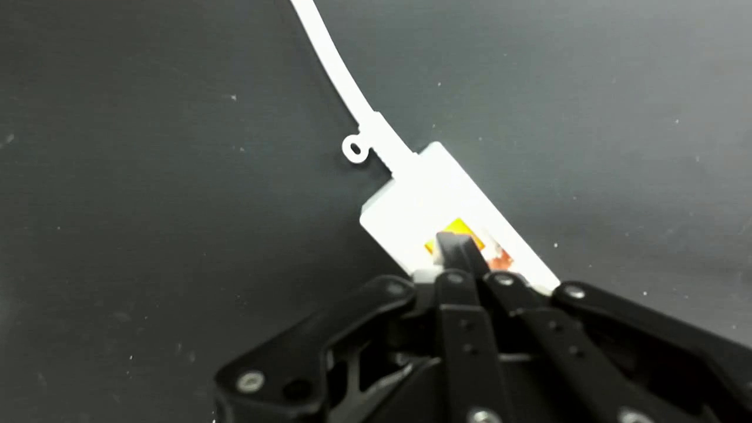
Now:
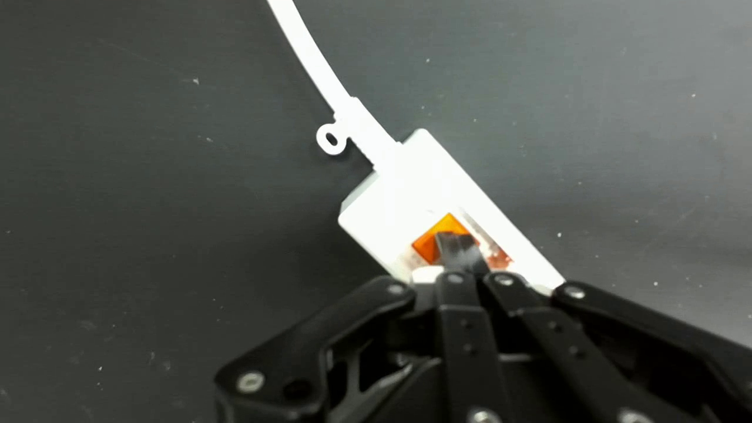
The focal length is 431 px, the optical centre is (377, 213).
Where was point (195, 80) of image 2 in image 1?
[233, 96]
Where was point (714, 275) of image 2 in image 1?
[699, 286]
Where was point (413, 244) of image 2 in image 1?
[426, 245]
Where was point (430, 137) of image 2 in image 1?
[443, 149]
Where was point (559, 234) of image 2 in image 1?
[556, 244]
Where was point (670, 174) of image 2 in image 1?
[657, 191]
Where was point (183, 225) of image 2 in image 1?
[214, 225]
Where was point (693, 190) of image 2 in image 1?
[679, 206]
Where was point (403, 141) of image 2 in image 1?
[419, 152]
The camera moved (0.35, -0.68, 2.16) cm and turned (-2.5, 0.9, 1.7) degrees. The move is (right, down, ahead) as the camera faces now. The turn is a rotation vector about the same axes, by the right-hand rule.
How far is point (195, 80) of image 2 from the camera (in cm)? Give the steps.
In image 1: (233, 96)
Lens distortion: small
Corrected for the turn = (233, 96) rotated by (2.5, -0.9, -1.7) degrees = (220, 79)
Parallax in x = 220 - 195 = 25 px
Pixels from centre = 220 - 377 = -157 px
Depth = (focal length · move right - pixels from centre · move ahead) / parallax = (431 · 0.35 - (-157) · 2.16) / 25 = (150.85 - (-339.12)) / 25 = 489.97 / 25 = 19.6 cm
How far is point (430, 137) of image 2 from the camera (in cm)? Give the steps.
In image 1: (443, 149)
Lens distortion: small
Corrected for the turn = (443, 149) rotated by (2.5, -0.9, -1.7) degrees = (434, 128)
Parallax in y = 128 - 137 = -9 px, too small to triangulate
Estimated depth ≈ 19.5 cm
